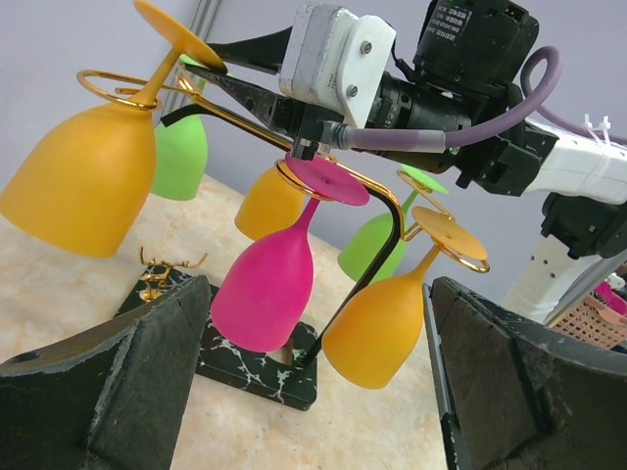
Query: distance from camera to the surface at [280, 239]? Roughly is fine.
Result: 33 cm
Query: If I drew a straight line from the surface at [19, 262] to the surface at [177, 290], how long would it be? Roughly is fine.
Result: 45 cm
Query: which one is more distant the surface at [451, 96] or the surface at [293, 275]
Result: the surface at [293, 275]
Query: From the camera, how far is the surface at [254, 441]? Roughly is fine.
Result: 42 cm
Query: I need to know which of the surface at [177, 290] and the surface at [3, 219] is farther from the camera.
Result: the surface at [3, 219]
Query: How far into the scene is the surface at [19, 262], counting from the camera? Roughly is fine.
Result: 45 cm
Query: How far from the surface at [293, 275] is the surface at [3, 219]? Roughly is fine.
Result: 42 cm
